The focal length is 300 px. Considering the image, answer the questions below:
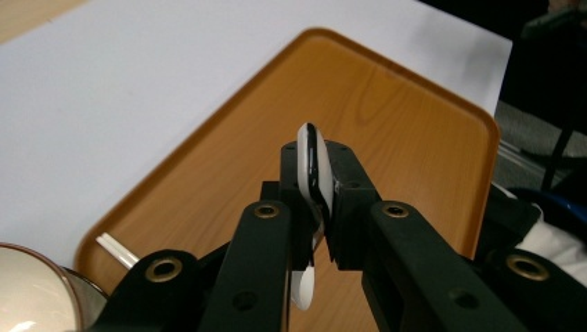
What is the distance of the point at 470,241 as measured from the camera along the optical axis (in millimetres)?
270

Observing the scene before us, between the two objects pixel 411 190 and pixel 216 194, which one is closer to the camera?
pixel 216 194

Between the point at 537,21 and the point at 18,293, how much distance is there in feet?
1.658

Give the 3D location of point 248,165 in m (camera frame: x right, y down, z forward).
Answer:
(-0.041, -0.001, 0.276)

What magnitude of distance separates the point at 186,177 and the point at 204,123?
0.056 metres

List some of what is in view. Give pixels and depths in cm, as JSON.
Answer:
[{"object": "metal bowl", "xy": [26, 291], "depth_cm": 17.9}, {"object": "white ceramic soup spoon", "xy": [313, 166], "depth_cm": 8.9}]

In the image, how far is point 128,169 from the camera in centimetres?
25.9

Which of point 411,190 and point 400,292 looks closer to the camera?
point 400,292

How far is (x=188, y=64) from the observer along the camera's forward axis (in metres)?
0.336

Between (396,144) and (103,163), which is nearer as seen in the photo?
(103,163)

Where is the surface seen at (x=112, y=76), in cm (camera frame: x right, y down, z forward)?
(-18.7, -9.3, 30.9)

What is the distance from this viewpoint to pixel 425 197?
29.2cm

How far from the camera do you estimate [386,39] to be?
42.7 centimetres

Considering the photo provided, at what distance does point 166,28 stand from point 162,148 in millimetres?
175

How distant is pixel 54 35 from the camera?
325 mm

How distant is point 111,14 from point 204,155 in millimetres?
234

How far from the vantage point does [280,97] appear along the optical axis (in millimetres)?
327

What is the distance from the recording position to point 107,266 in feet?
0.704
